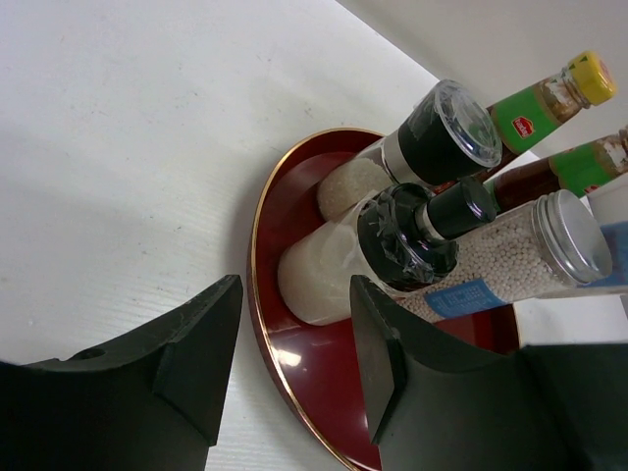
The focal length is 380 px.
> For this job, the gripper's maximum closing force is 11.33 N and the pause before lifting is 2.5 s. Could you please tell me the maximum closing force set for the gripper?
11.33 N
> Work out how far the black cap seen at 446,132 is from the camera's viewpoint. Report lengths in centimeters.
21.9 centimetres.
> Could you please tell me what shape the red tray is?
The red tray is round.
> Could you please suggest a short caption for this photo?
Gripper above a tray of condiments
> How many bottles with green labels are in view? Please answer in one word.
Two
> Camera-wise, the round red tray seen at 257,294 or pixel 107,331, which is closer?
Pixel 107,331.
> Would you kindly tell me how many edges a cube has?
Twelve edges
